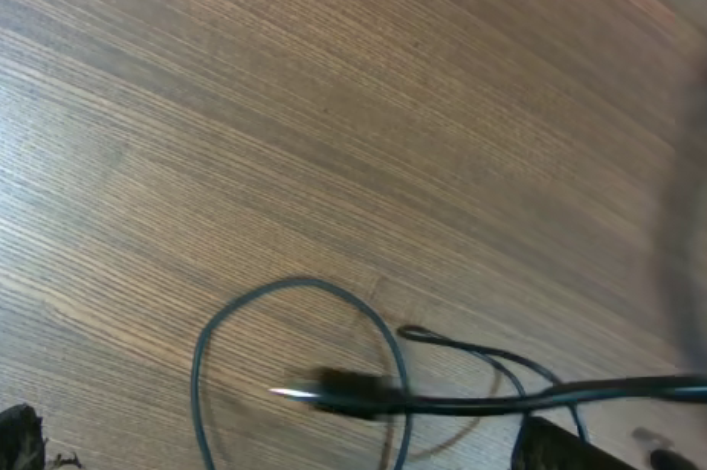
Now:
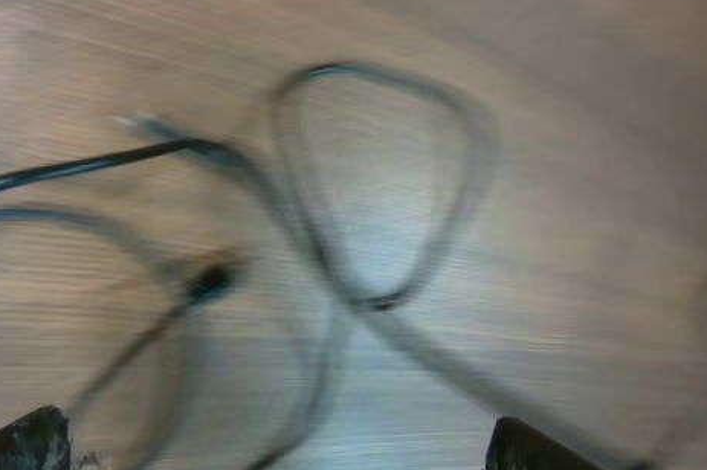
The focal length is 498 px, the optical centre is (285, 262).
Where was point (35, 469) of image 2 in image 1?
on the gripper
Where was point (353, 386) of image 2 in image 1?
out of view
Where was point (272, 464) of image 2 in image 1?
out of view
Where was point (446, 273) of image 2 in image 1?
out of view
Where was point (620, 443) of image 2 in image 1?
out of view
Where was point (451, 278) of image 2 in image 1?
out of view
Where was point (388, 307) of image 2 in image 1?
out of view
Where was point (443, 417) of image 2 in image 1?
out of view
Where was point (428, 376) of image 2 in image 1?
out of view
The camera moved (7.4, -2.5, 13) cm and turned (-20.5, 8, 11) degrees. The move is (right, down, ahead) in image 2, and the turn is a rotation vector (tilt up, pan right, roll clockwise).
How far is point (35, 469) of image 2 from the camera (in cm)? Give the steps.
Same point in image 1: it moves with the camera, so can't triangulate
Depth by eye ≈ 8.3 cm
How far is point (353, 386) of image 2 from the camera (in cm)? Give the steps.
Same point in image 1: out of view, so can't triangulate
Depth by eye ≈ 24.9 cm
